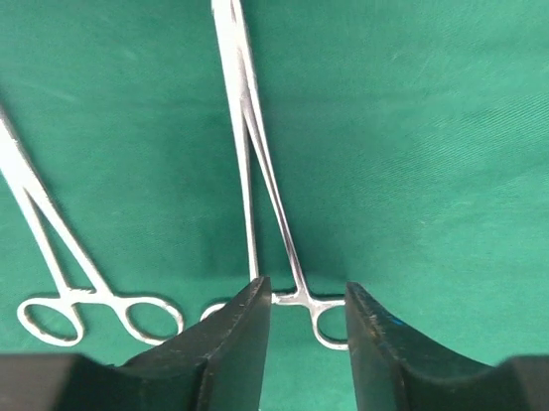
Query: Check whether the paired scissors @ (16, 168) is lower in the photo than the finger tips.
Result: no
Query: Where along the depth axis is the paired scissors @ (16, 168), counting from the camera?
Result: 13.1 cm
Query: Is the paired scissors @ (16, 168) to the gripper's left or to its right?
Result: left
